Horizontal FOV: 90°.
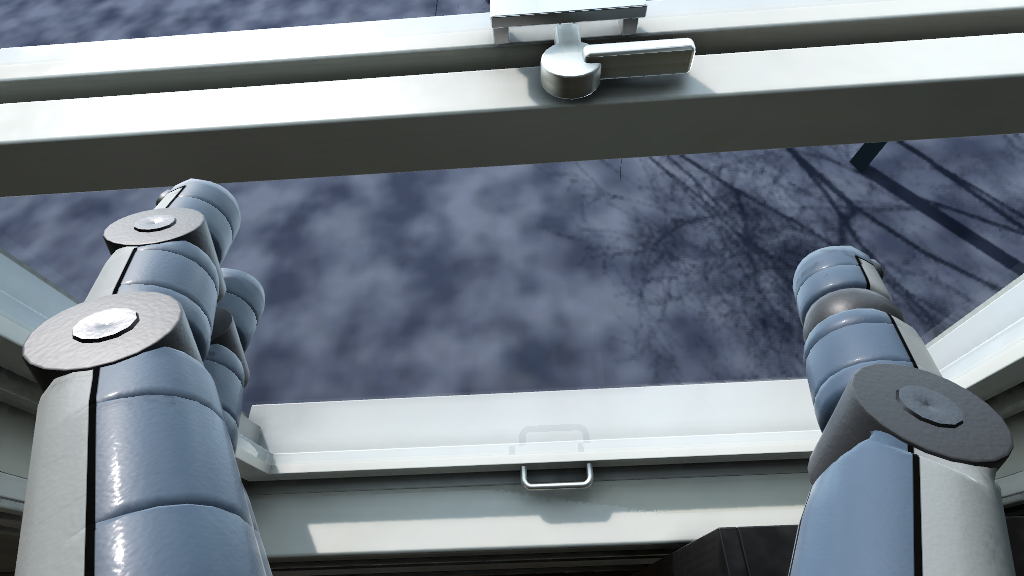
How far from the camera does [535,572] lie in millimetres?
1298

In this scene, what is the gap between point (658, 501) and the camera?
0.775 meters

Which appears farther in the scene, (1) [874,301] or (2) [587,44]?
(2) [587,44]

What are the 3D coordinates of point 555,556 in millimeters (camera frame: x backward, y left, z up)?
(-1161, -98, -605)

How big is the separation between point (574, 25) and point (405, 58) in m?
0.088

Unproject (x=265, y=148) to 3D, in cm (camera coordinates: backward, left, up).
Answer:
(-25.3, 12.1, 6.8)

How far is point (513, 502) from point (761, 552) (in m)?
0.366

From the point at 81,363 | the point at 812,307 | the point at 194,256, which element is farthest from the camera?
the point at 812,307

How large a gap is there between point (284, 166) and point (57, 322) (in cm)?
21.3

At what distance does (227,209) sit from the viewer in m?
0.113

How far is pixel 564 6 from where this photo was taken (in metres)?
0.237

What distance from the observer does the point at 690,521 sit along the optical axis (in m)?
0.758

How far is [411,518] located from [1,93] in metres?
0.691

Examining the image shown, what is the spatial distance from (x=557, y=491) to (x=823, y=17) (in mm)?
702

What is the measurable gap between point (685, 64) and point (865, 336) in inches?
7.05

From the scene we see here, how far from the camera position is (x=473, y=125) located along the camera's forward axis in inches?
9.62

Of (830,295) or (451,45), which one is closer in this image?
(830,295)

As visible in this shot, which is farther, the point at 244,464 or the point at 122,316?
the point at 244,464

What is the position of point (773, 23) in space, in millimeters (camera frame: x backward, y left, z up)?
(-258, -131, 132)

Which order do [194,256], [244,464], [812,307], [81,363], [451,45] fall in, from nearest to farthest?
[81,363] → [194,256] → [812,307] → [451,45] → [244,464]

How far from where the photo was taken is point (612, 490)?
787 mm

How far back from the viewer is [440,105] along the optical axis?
0.241 metres

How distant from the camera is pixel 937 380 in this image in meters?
0.081
